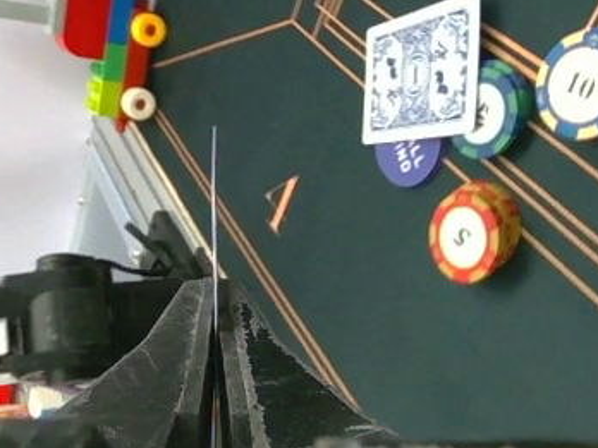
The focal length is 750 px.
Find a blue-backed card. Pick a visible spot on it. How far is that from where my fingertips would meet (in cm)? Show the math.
Where the fingertips would meet: pixel (210, 334), depth ≈ 14.8 cm
Blue-backed card: pixel (421, 59), depth ≈ 36.3 cm
Ahead = object depth - fingertip depth = 36.3 - 14.8 = 21.5 cm
Right of the fingertips ≈ 10.0 cm
Down from the fingertips ≈ -9.6 cm
Straight-line distance = √(ahead² + right² + down²) = √(21.5² + 10.0² + (-9.6)²) = 25.6 cm
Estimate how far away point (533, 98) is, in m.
0.315
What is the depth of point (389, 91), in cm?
38.7
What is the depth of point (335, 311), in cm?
43.6
